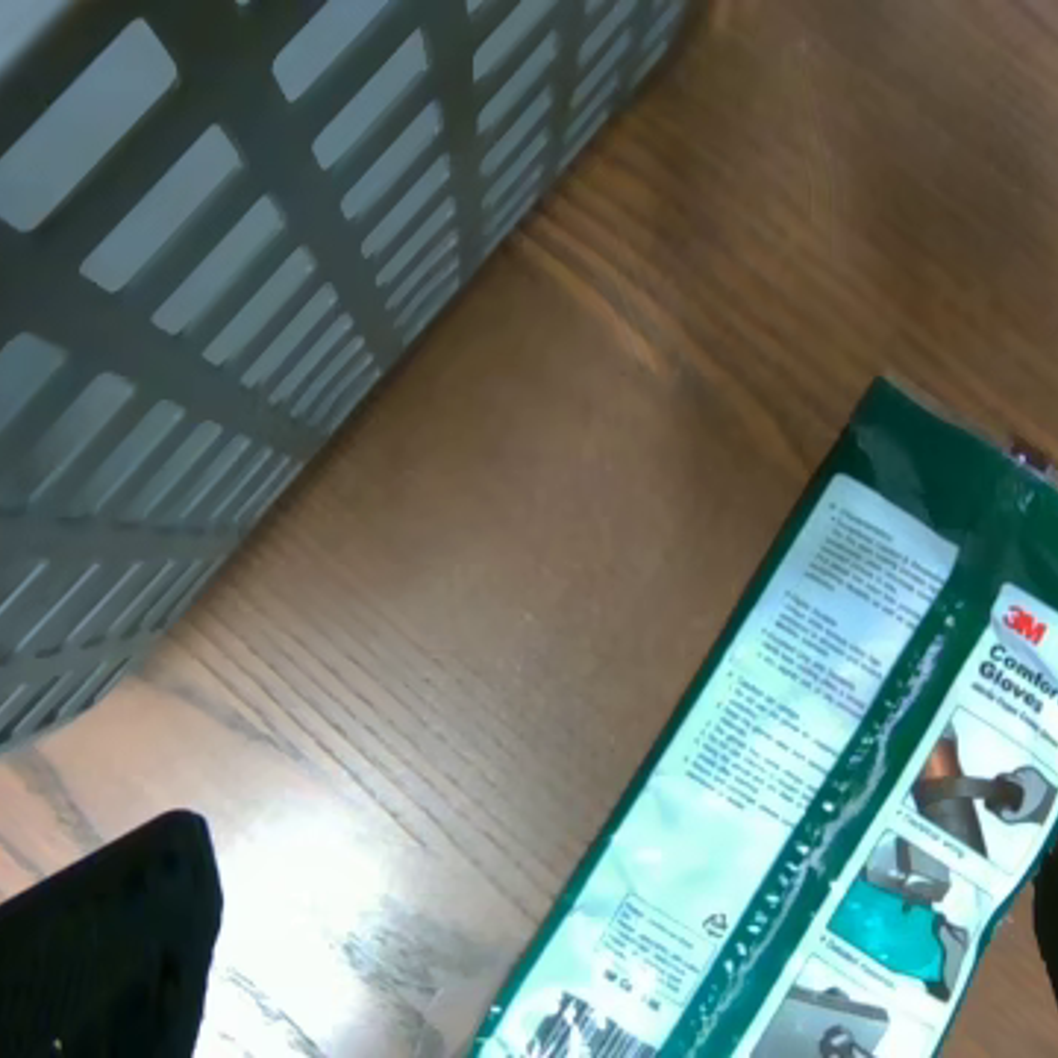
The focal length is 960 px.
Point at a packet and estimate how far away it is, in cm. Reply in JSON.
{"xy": [924, 674], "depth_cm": 32.7}
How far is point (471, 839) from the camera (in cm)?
32.7
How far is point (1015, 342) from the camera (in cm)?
35.4
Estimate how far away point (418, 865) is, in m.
0.33
